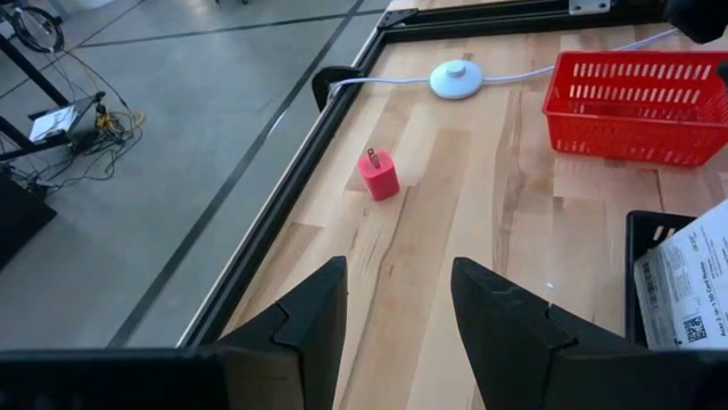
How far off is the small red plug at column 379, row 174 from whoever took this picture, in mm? It's 379 mm away.
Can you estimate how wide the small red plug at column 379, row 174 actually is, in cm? Looks like 3.6 cm.
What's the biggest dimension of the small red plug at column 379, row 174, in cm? It comes to about 5.7 cm.
